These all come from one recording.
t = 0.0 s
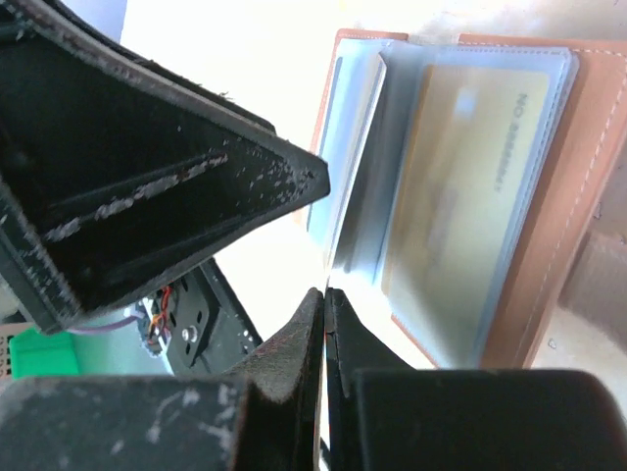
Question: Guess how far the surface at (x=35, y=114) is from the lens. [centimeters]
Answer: 9.2 centimeters

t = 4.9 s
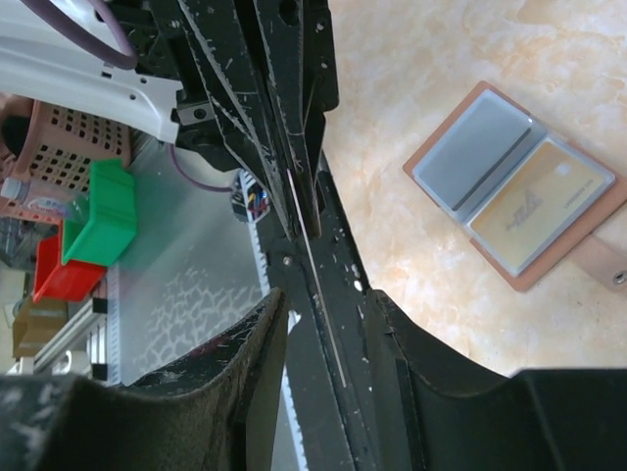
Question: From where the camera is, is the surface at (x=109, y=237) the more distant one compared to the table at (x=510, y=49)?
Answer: yes

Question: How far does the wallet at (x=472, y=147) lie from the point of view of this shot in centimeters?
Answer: 34.1 centimeters

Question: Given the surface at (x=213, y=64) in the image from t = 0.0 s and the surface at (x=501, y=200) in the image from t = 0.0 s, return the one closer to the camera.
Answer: the surface at (x=501, y=200) in the image from t = 0.0 s

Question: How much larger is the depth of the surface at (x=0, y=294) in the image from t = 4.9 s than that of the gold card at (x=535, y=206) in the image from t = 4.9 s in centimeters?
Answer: 405.9 centimeters

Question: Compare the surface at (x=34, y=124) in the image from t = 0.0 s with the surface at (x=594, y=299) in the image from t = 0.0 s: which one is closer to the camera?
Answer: the surface at (x=34, y=124) in the image from t = 0.0 s

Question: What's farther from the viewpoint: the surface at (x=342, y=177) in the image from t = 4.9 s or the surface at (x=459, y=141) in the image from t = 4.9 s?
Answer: the surface at (x=342, y=177) in the image from t = 4.9 s

